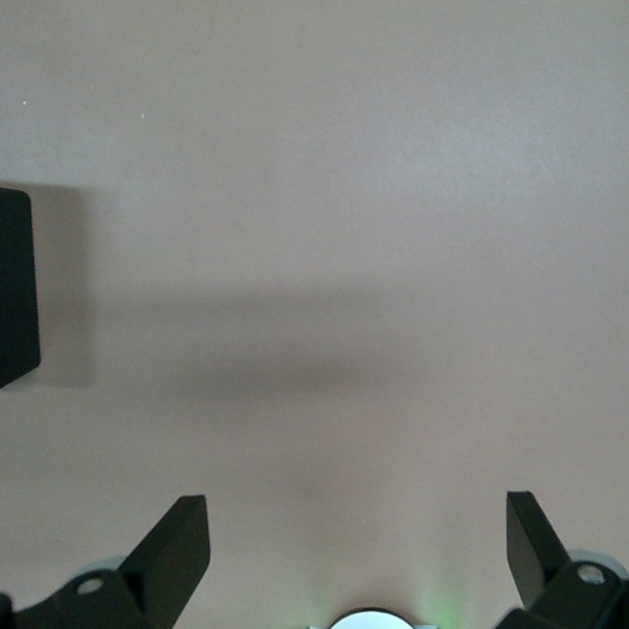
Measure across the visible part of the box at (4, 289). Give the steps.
True span ~ 22.1 cm
Edge pixels: (4, 188), (4, 385)
Span in the image = 385 - 188 = 197 px
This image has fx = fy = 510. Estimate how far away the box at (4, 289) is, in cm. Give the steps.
Distance from the camera = focal length * true span / span in the image = 510 * 22.1 / 197 = 57.2 cm
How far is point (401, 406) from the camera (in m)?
0.654
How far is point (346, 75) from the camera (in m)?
0.575
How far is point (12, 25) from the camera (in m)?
0.573
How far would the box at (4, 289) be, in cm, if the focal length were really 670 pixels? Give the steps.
Distance from the camera = focal length * true span / span in the image = 670 * 22.1 / 197 = 75.2 cm
